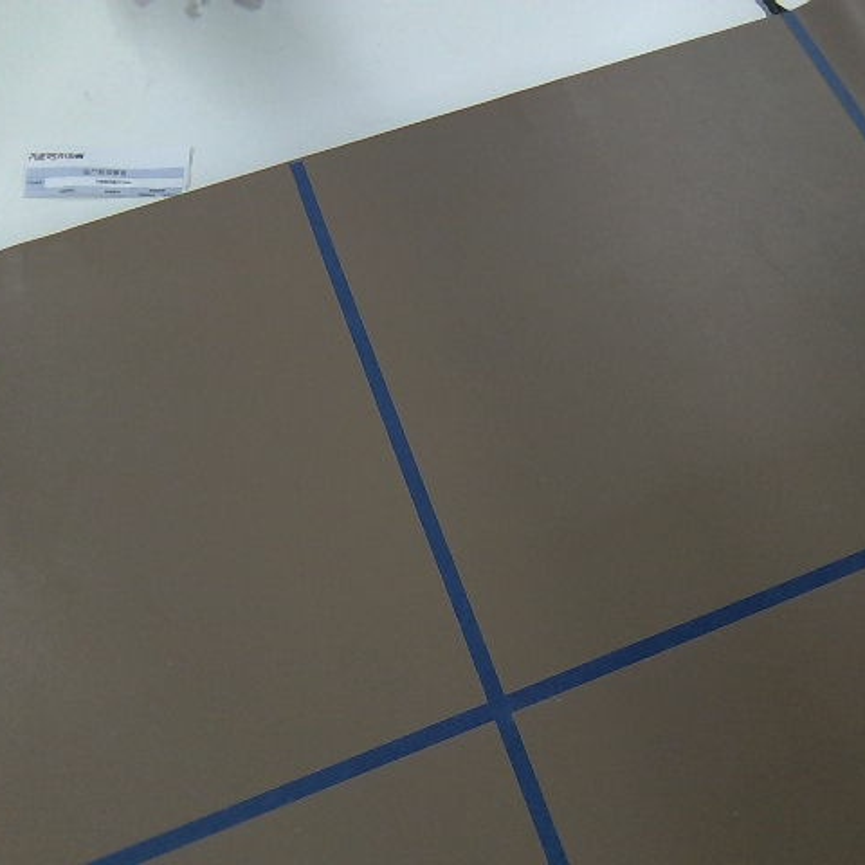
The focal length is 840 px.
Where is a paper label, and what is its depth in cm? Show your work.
Location: (83, 172)
Endpoints: (26, 173), (188, 173)
Apparent size = 188 − 26 = 162 px
Actual size ≈ 13.9 cm
Depth = focal length × actual size / apparent size = 840 × 13.9 / 162 = 72.1 cm
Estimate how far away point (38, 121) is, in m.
0.736
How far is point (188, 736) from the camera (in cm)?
46.9
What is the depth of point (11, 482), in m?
0.521
